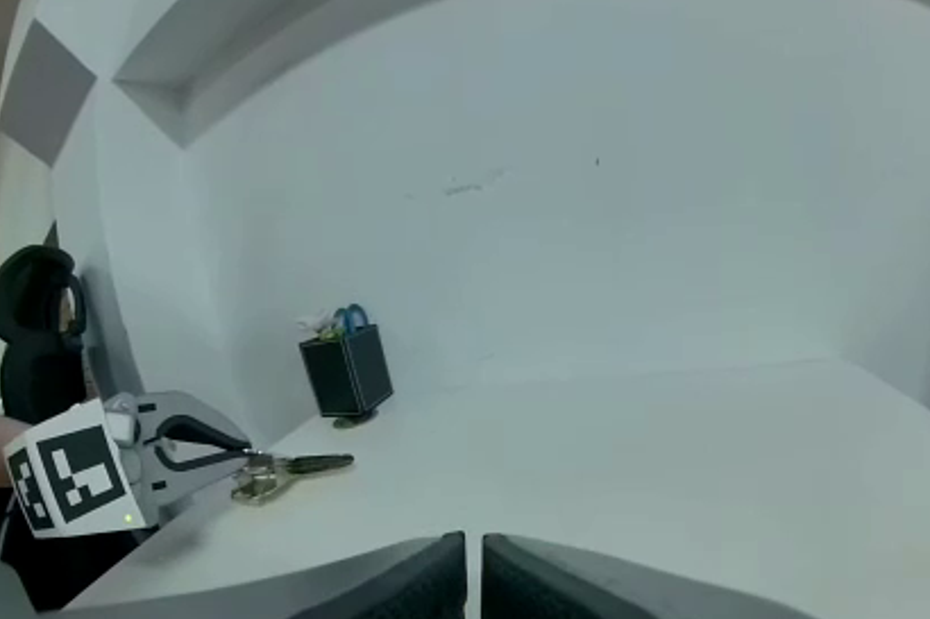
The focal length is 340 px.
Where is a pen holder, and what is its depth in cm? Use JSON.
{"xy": [348, 375], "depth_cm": 47.1}
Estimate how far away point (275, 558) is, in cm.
24.2
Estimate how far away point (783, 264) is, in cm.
35.7
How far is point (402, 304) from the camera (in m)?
0.521
